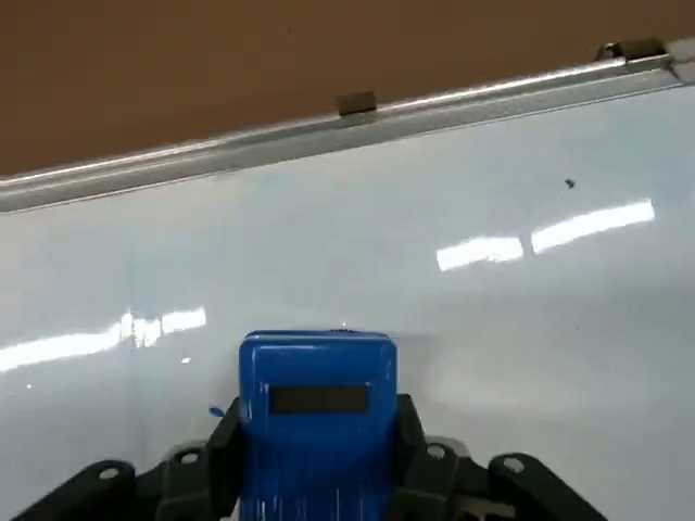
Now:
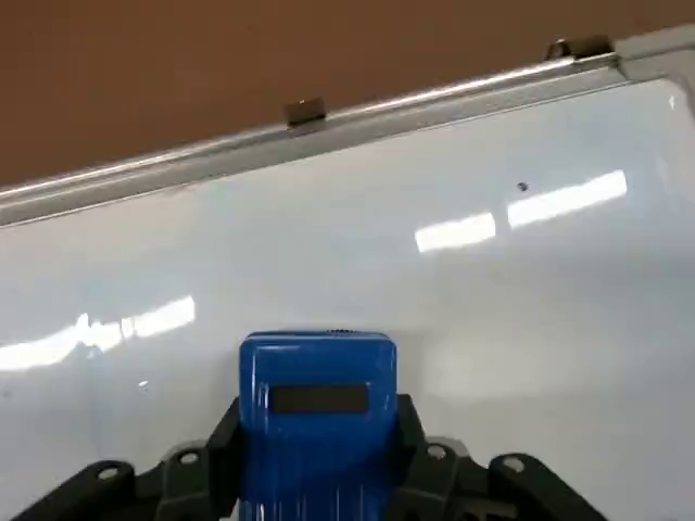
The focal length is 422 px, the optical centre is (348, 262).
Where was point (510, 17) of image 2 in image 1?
[558, 20]
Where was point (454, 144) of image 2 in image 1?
[501, 141]
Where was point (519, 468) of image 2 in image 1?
on the gripper
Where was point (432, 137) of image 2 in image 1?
[479, 133]
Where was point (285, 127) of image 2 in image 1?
[335, 117]
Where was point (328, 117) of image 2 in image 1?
[379, 109]
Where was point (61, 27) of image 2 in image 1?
[118, 19]
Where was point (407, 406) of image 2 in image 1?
on the gripper
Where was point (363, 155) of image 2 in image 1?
[409, 148]
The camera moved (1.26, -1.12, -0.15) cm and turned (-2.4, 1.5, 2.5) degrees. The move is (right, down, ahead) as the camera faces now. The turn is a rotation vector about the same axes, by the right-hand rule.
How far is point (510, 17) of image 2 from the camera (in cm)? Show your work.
In image 1: (558, 20)
Lens distortion: small
Without the rotation = (558, 20) rotated by (2.4, -1.5, -2.5) degrees = (538, -10)
Parallax in x = 538 − 510 = 28 px
Pixels from centre = 538 − 348 = 190 px
Depth = (focal length × move right − pixels from centre × move ahead) ÷ parallax = (422 × 1.26 − 190 × (-0.15)) ÷ 28 = (531.72 − (-28.5)) ÷ 28 = 560.22 ÷ 28 = 20.0 cm
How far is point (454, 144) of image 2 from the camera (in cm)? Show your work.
In image 1: (501, 141)
Lens distortion: small
Without the rotation = (501, 141) rotated by (2.4, -1.5, -2.5) degrees = (485, 116)
Parallax in x = 485 − 454 = 31 px
Pixels from centre = 485 − 348 = 137 px
Depth = (focal length × move right − pixels from centre × move ahead) ÷ parallax = (422 × 1.26 − 137 × (-0.15)) ÷ 31 = (531.72 − (-20.55)) ÷ 31 = 552.27 ÷ 31 = 17.8 cm
